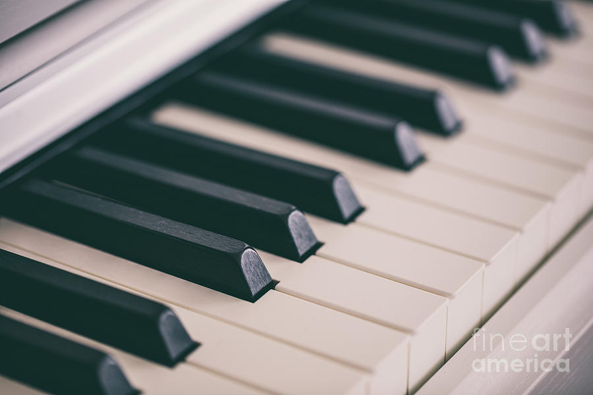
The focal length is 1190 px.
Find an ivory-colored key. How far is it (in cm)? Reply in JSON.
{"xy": [370, 303], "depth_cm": 31.7}
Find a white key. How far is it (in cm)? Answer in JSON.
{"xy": [391, 179], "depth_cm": 37.0}
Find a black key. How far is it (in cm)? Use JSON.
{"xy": [192, 201], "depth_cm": 34.4}
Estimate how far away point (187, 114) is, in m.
0.404
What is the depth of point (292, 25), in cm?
46.5
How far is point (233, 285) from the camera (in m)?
0.320
